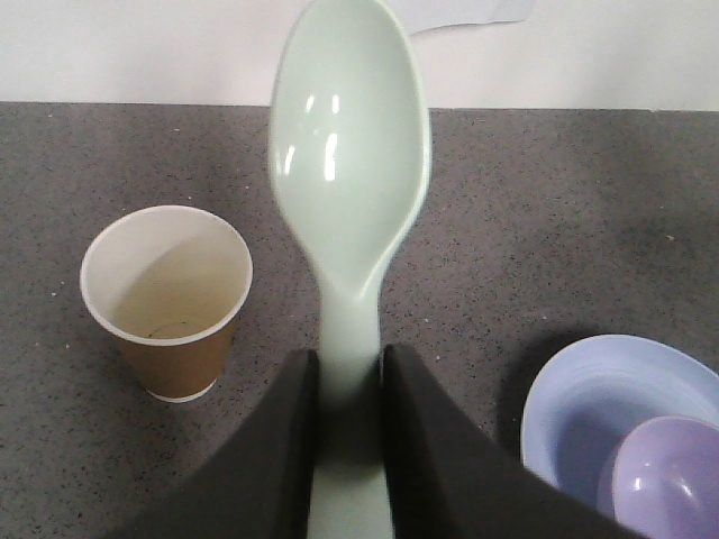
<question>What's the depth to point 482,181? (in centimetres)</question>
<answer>approx. 57.6cm</answer>
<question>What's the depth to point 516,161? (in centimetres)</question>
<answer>approx. 60.2cm</answer>
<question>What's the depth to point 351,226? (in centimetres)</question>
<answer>approx. 12.6cm</answer>
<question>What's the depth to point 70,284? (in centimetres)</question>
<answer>approx. 42.7cm</answer>
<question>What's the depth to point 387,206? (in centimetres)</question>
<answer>approx. 12.8cm</answer>
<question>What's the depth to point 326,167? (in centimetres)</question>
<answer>approx. 13.1cm</answer>
